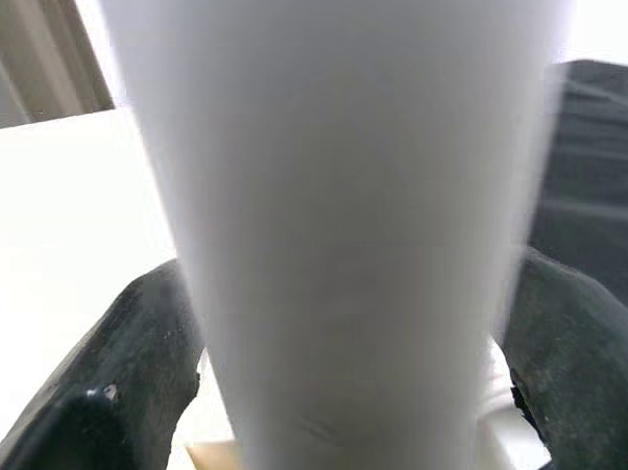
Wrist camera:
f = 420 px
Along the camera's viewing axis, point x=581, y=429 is 62 mm out.
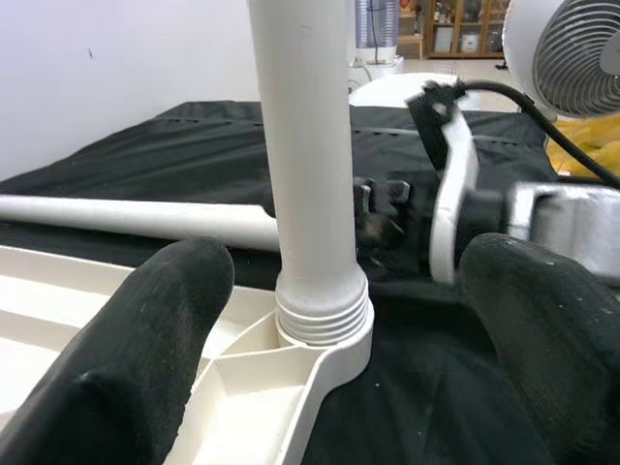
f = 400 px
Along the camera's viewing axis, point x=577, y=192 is 192 mm out.
